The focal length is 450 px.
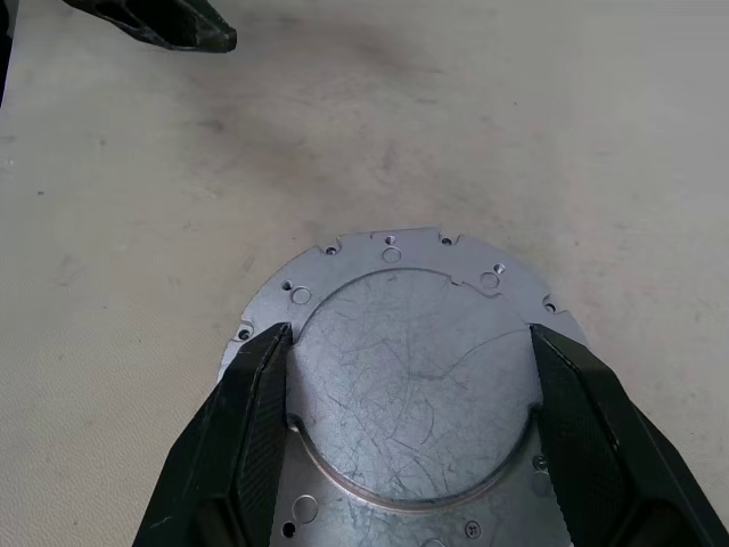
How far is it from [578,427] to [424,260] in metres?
0.051

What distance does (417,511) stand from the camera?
8.4cm

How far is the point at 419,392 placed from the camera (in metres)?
0.095

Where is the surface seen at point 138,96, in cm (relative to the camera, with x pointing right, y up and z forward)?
(-8.6, 6.6, 17.3)

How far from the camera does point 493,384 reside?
0.316 ft

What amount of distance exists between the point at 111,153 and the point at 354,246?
10.4cm

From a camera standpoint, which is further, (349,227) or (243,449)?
(349,227)

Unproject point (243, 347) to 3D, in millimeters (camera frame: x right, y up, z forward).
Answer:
(-24, -16, 92)

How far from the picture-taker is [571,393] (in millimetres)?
83

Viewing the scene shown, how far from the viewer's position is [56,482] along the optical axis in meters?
0.108

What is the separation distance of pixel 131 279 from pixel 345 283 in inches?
2.80

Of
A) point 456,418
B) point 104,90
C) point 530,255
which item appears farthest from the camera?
point 104,90

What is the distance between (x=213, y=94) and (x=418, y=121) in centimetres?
8.1

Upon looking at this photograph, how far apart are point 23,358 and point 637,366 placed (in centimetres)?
17.4

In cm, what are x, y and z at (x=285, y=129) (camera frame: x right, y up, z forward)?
(-2.9, 5.2, 17.0)

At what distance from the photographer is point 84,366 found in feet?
0.404

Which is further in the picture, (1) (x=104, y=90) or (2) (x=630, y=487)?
(1) (x=104, y=90)

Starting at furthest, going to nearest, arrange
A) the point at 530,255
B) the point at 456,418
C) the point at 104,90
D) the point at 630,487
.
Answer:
the point at 104,90, the point at 530,255, the point at 456,418, the point at 630,487

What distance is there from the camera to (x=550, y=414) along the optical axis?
0.090 metres

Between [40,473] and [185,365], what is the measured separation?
0.041 meters

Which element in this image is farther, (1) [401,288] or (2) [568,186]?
(2) [568,186]

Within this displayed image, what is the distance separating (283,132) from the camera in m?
0.169

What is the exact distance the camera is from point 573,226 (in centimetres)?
15.4
